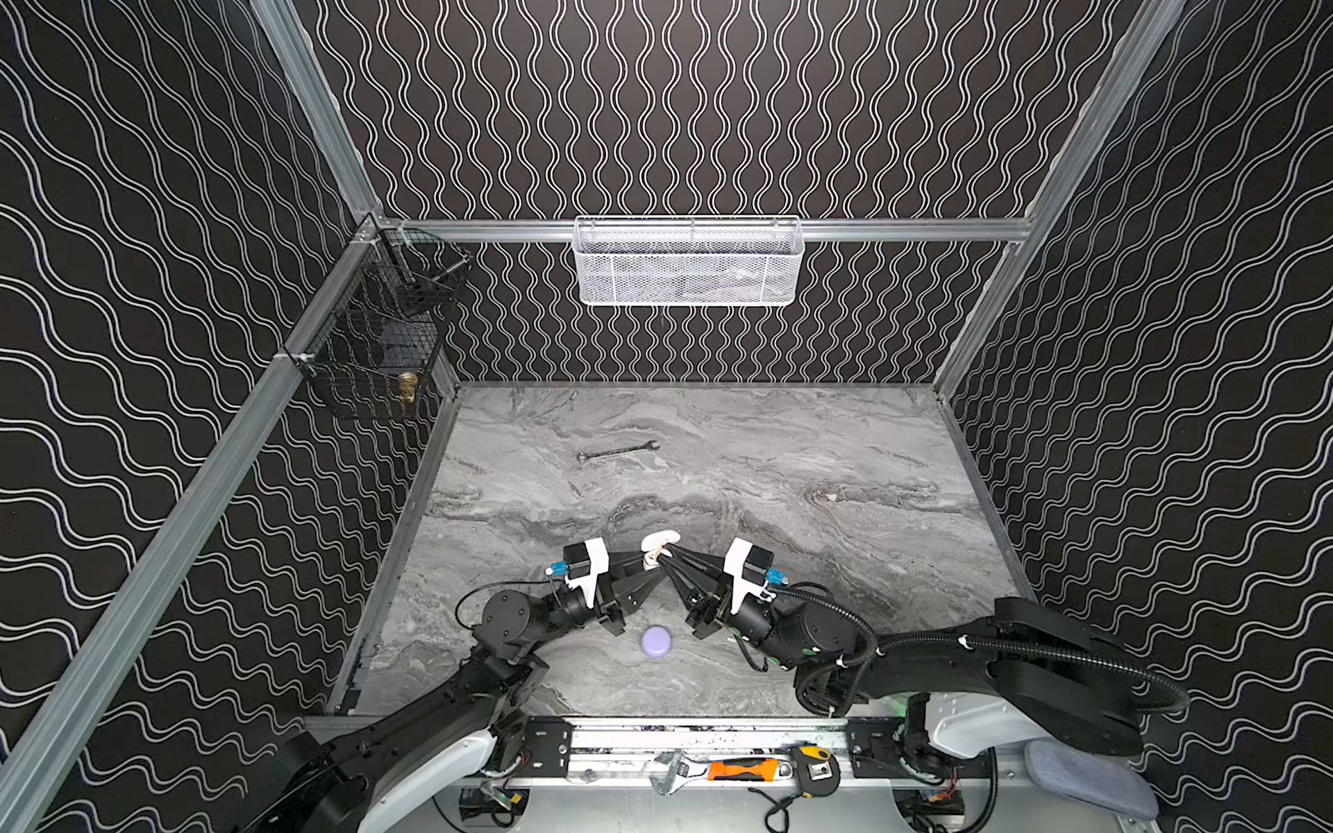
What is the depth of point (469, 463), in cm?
108.9
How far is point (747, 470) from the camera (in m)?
1.08
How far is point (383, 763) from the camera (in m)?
0.47
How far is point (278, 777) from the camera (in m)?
0.44
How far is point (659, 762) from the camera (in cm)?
74.5
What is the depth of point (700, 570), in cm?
61.2
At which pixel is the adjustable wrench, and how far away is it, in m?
(664, 770), 0.740 m
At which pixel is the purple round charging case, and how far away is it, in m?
(657, 639), 0.853 m
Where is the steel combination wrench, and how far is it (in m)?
(648, 443), 1.122 m
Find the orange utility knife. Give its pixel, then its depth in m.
(769, 770), 0.735 m
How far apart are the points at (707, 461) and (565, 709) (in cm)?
53.5
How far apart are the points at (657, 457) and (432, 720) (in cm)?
66.3
